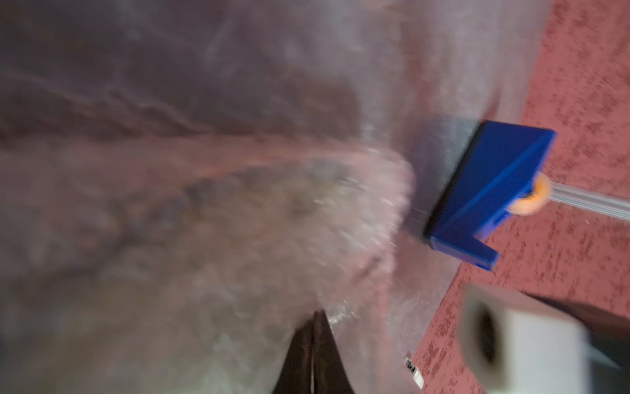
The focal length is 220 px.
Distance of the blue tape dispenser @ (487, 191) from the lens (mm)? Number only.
234
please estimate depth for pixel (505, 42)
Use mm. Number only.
227
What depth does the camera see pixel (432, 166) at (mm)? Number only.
198
